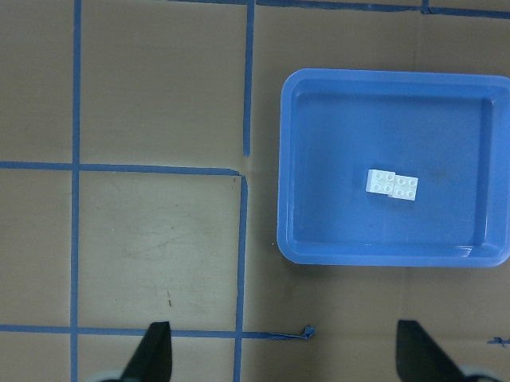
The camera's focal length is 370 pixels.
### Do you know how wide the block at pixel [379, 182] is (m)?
0.035

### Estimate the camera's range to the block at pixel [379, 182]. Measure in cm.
51.8

